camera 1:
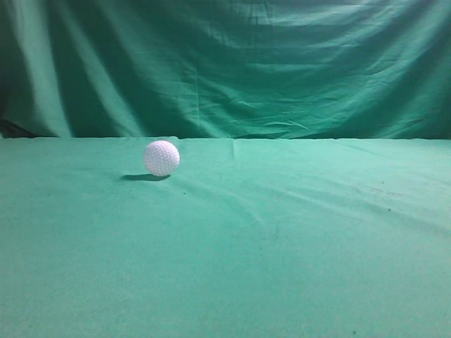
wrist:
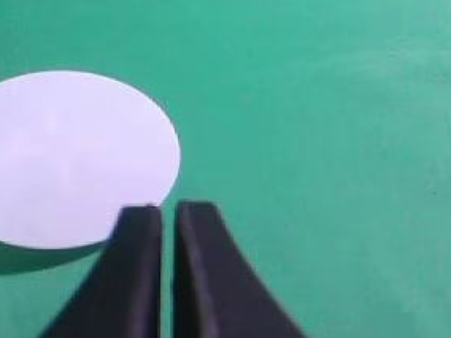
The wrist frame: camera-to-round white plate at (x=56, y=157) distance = 14.8 inches.
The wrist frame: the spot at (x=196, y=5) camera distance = 18.9 inches.
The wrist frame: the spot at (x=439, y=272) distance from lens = 13.1 inches.
